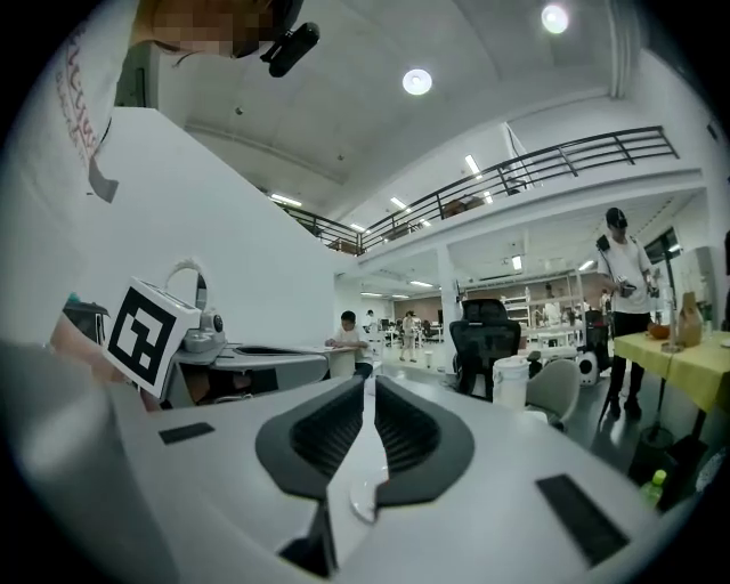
The estimated depth of the surface at x=435, y=234 from the camera is 10.6 ft.
The z-distance from the camera to the surface at x=475, y=379 is 3.4 ft.
The surface at x=277, y=256 has a depth from the camera of 6.0 ft.
Between the surface at x=257, y=171 and the surface at x=366, y=431, the greater distance from the camera belongs to the surface at x=257, y=171.
The surface at x=257, y=171 and the surface at x=290, y=157 sit about 4.9 ft from each other.
Relative to the camera, the surface at x=290, y=157 sits at a depth of 14.0 ft.
